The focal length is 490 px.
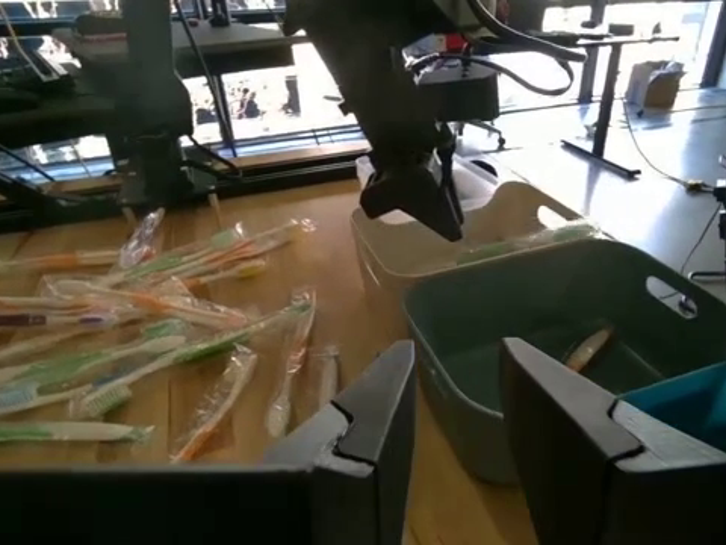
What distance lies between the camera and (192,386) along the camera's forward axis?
394 millimetres

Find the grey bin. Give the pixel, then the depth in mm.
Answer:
[560,324], 410 mm

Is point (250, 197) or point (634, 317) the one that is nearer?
point (634, 317)

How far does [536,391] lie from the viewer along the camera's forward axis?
0.258 ft

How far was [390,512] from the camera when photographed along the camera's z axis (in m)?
0.073

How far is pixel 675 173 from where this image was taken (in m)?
2.822

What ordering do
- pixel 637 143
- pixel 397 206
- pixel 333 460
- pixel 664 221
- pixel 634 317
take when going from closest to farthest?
pixel 333 460, pixel 397 206, pixel 634 317, pixel 664 221, pixel 637 143

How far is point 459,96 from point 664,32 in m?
2.999

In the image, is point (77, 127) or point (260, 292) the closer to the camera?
point (260, 292)

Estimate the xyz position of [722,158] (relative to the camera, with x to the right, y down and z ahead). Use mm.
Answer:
(2386, -762, 2994)

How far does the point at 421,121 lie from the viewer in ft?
1.214

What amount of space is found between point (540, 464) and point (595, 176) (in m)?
3.227

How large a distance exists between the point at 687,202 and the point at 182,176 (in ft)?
8.921

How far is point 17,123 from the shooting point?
37.05 inches

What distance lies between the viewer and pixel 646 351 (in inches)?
14.39

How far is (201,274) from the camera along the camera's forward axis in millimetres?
532

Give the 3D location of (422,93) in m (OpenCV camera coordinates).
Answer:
(0.046, -0.135, 0.365)

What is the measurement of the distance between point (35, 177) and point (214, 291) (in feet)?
1.516
